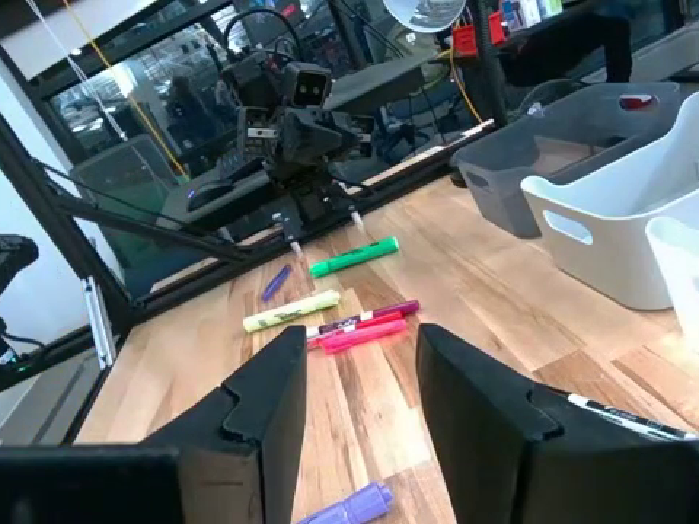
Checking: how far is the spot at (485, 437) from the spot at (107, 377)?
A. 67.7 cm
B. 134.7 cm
A
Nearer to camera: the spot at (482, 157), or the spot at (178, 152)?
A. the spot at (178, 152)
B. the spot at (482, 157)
B
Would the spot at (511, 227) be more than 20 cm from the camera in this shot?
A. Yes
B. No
A
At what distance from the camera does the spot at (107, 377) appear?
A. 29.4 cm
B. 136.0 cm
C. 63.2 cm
C
